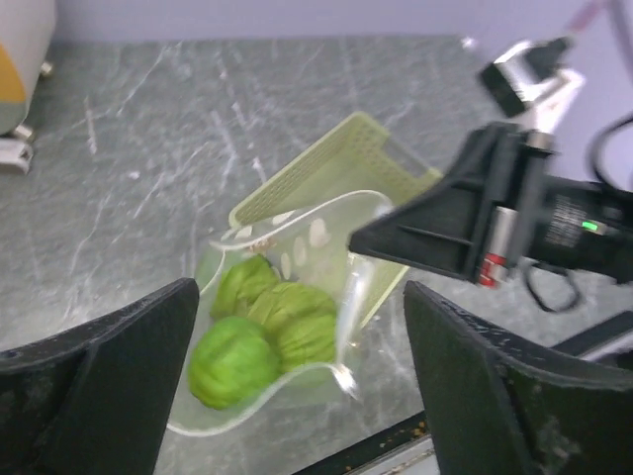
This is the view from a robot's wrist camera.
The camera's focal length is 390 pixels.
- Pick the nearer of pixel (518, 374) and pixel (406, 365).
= pixel (518, 374)
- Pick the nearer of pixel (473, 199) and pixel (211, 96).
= pixel (473, 199)
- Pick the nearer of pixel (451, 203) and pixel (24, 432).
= pixel (24, 432)
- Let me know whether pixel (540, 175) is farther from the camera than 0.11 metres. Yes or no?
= yes
